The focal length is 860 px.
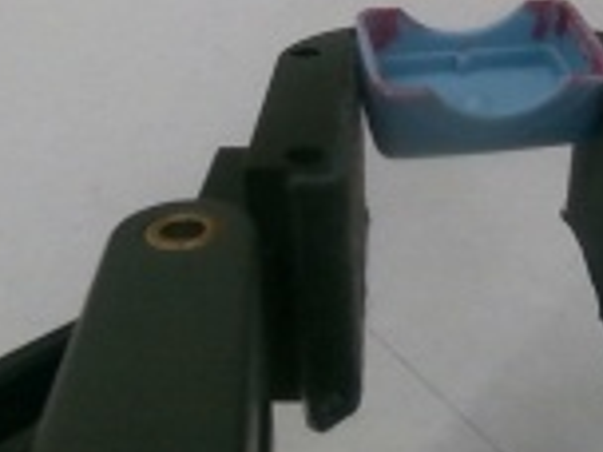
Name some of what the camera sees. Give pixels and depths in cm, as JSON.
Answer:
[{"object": "small blue cap", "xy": [485, 89], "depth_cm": 8.3}]

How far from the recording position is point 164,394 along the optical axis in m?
0.057

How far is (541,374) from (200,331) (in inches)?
3.99

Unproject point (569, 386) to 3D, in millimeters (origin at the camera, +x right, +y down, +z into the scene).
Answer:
(47, 28, 147)

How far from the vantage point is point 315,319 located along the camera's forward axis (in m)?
0.080

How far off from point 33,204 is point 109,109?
0.028 meters

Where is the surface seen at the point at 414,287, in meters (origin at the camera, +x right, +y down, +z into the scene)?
(0.022, 0.012, 0.163)

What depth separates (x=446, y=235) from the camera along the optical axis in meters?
0.168

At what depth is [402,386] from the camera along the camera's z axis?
0.153 meters

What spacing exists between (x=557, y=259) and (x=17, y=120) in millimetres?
125

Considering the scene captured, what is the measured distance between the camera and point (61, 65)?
212 mm

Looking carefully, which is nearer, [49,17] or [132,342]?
[132,342]

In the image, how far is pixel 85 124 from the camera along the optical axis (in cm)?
20.0

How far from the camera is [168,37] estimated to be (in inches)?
8.32

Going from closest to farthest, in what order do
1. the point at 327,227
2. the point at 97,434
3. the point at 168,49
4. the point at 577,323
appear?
1. the point at 97,434
2. the point at 327,227
3. the point at 577,323
4. the point at 168,49

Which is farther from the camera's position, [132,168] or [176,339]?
[132,168]

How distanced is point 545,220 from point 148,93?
9.5 centimetres

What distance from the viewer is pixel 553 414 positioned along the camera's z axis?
145 millimetres
